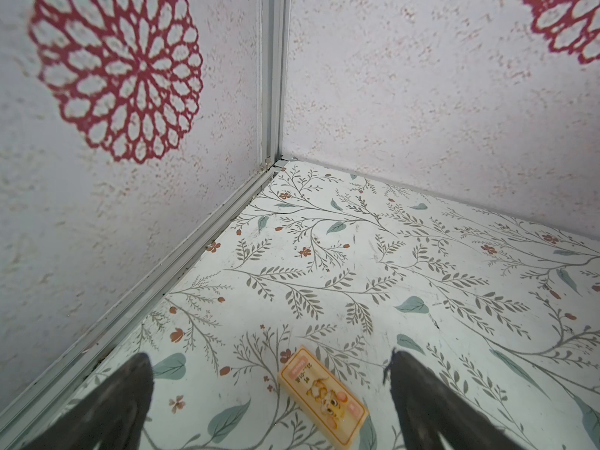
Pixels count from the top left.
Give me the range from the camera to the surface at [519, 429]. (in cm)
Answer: ~19.3 cm.
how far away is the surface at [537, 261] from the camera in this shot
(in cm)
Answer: ~32.0 cm.
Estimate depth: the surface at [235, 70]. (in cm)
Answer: ~35.1 cm.
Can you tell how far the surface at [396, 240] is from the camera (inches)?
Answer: ~12.7 in.
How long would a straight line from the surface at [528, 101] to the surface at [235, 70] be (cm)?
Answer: ~38.5 cm.
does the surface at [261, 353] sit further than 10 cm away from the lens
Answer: Yes.
